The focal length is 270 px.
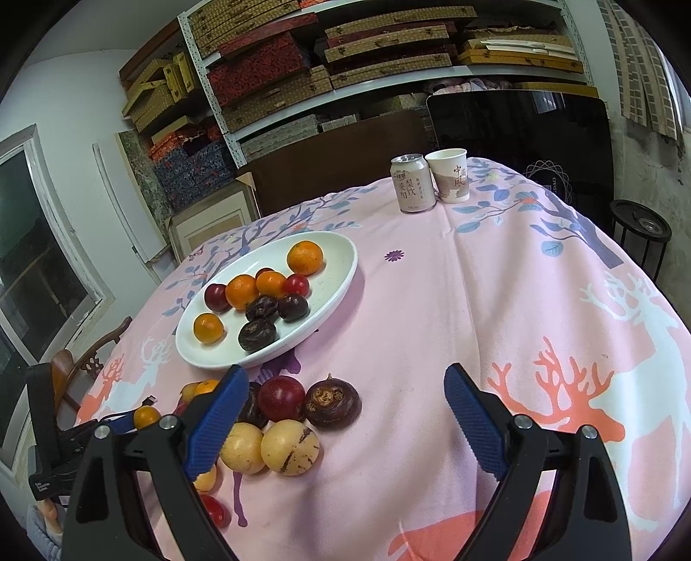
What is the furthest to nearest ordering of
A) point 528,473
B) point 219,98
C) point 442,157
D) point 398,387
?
point 219,98, point 442,157, point 398,387, point 528,473

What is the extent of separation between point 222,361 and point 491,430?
0.887 ft

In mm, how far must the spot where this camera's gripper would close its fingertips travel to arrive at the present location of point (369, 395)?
79

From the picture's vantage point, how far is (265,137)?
3.528 ft

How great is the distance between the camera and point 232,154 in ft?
3.638

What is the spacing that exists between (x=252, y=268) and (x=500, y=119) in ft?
3.526

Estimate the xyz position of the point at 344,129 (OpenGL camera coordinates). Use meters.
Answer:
(-0.012, 0.717, -0.991)

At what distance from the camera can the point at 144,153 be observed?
1.116 meters

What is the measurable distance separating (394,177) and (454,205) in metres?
0.109

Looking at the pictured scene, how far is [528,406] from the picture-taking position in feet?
0.431

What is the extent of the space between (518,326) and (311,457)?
0.582 feet

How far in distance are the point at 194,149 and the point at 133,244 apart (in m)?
0.656

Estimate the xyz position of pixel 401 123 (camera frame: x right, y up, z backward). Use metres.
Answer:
(0.231, 0.724, -0.940)

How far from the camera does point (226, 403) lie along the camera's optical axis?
0.284ft

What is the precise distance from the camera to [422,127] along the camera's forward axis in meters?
0.935

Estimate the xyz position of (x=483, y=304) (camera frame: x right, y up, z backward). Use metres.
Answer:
(0.125, -0.008, -0.221)

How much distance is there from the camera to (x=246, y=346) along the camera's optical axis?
0.808 ft

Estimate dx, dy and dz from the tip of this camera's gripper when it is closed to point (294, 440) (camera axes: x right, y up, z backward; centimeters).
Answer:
(-3.5, -5.7, -2.0)

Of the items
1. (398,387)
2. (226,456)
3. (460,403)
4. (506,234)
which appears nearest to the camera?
(460,403)

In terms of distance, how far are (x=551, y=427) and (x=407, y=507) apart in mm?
104

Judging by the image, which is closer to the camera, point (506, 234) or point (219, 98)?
point (506, 234)

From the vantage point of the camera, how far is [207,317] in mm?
287

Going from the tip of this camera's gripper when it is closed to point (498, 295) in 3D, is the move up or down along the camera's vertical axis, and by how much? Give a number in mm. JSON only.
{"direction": "up", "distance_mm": 36}

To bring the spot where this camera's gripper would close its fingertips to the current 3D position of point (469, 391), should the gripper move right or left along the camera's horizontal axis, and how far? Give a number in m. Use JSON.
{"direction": "right", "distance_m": 0.044}

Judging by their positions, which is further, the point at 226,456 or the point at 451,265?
the point at 451,265

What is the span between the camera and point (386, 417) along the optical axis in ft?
0.576

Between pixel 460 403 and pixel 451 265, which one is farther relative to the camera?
pixel 451 265
